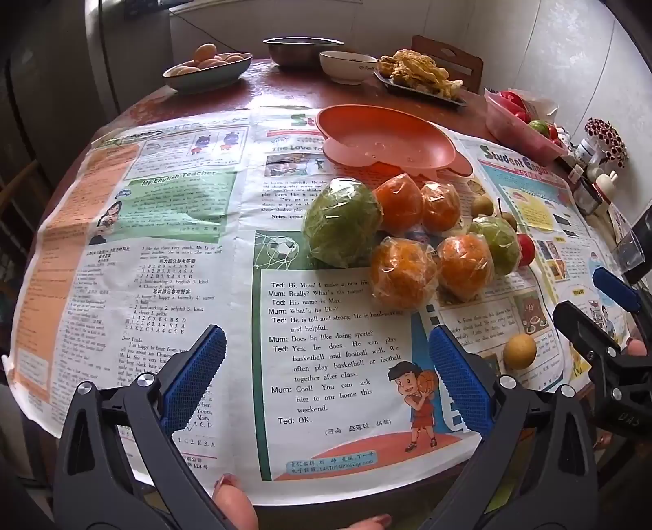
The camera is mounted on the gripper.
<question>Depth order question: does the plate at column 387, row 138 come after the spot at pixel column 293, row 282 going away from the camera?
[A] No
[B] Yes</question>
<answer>B</answer>
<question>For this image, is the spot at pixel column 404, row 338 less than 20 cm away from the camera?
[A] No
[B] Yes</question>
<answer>B</answer>
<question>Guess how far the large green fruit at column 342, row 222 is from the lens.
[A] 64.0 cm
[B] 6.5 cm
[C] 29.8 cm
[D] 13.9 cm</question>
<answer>D</answer>
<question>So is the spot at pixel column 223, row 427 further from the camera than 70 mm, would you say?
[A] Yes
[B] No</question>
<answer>A</answer>
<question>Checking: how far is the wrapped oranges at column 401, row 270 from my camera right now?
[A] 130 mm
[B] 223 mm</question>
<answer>A</answer>
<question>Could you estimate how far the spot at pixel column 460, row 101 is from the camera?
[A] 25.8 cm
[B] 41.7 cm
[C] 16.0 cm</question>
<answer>B</answer>
